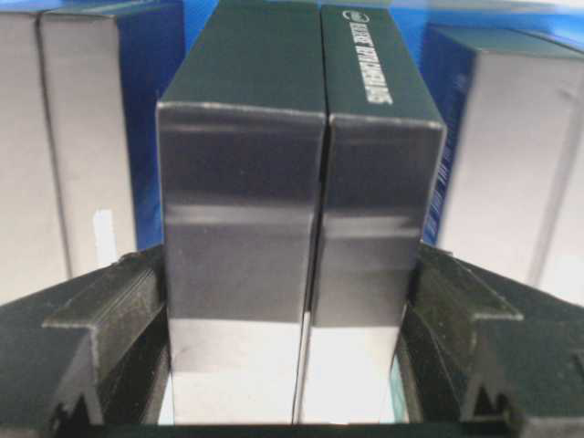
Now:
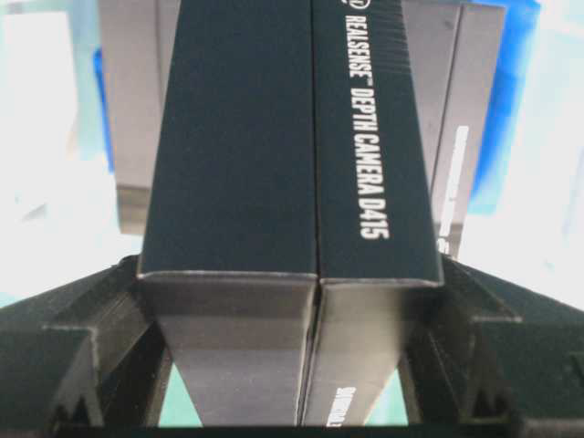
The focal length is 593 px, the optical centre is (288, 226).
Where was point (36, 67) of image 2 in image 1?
out of view
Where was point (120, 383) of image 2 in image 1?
on the gripper
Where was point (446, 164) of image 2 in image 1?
hidden
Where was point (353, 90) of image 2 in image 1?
moved
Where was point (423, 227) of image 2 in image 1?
moved
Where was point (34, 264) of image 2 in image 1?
out of view
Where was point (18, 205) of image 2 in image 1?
out of view
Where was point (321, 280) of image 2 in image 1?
moved
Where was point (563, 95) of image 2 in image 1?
out of view
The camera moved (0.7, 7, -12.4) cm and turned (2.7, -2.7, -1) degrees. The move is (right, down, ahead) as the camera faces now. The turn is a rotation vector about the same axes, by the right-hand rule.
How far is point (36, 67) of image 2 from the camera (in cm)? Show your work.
Match in image 1: out of view, so can't triangulate
Estimated depth ≈ 32.0 cm
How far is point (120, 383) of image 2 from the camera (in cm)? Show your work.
Match in image 1: it moves with the camera, so can't triangulate
Estimated depth ≈ 12.1 cm
